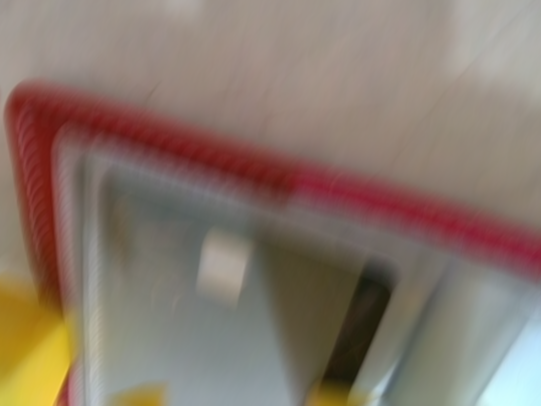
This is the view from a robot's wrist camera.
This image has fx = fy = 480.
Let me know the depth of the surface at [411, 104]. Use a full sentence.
From the viewpoint of this photo, the surface at [411, 104] is 73 millimetres away.

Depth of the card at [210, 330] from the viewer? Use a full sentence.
The camera is separated from the card at [210, 330] by 95 millimetres.

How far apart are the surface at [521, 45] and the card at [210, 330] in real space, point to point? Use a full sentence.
The card at [210, 330] lies at a distance from the surface at [521, 45] of about 70 millimetres.

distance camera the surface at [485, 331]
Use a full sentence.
The surface at [485, 331] lies at roughly 74 millimetres from the camera.

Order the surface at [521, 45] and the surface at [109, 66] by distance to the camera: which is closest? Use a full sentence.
For the surface at [521, 45] versus the surface at [109, 66], closer to the camera is the surface at [521, 45].

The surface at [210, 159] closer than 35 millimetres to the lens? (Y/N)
N

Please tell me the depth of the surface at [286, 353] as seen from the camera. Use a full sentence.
The estimated depth of the surface at [286, 353] from the camera is 90 millimetres.

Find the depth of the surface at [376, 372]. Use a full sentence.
From where the picture was taken, the surface at [376, 372] is about 85 millimetres away.

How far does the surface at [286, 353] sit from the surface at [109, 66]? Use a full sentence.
A straight line from the surface at [109, 66] to the surface at [286, 353] would be 63 millimetres long.

